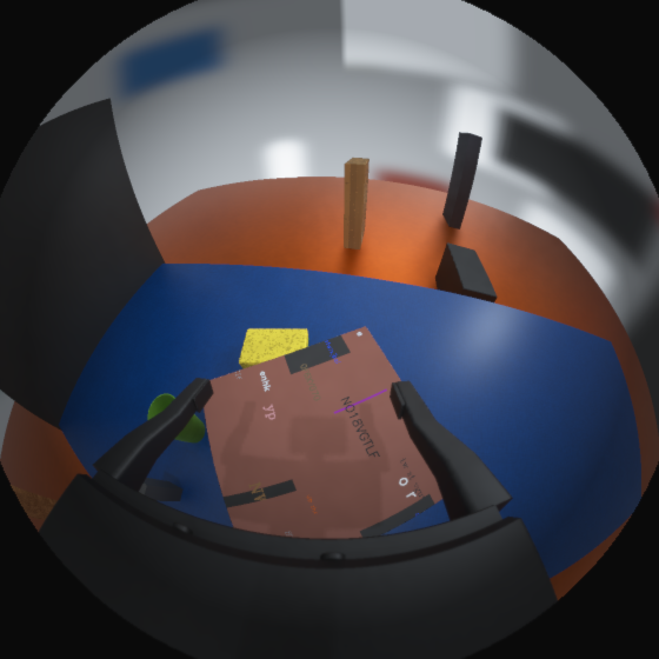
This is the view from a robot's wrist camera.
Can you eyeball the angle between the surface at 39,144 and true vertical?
around 0 deg
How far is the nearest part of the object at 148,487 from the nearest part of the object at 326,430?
around 11.2 centimeters
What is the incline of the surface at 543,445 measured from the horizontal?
around 0 deg
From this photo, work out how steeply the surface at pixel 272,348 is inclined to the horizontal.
around 0 deg
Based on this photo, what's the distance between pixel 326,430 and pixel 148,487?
around 22.4 centimeters
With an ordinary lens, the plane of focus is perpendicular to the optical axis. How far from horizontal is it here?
around 38 deg
